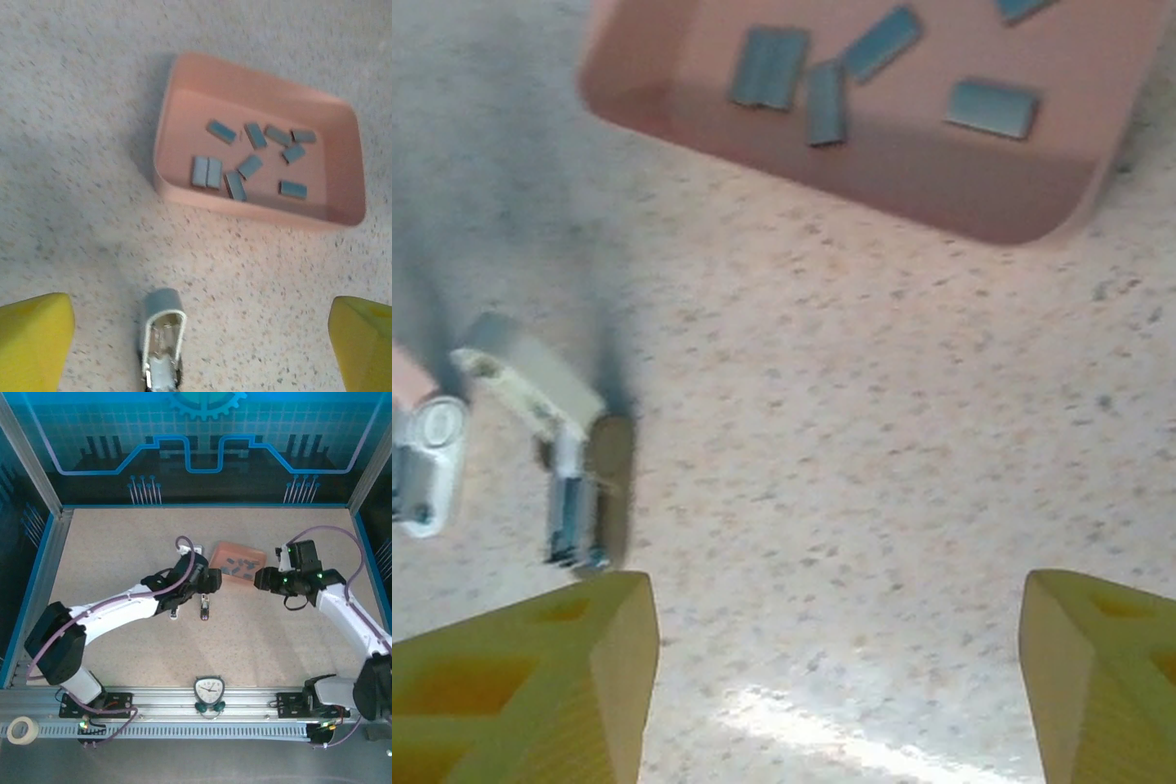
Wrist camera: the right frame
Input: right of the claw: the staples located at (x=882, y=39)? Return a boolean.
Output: True
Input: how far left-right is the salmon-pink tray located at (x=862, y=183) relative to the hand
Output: With respect to the gripper tips, the lateral displacement of the salmon-pink tray located at (x=862, y=183) is 1.0 cm right.
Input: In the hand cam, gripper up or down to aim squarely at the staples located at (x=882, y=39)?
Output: Aiming the end effector at the staples located at (x=882, y=39) requires, in the camera image, a move up.
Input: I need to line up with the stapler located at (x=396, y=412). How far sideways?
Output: For the fingers to line up with the stapler located at (x=396, y=412), the hand should shift 18.6 cm left.
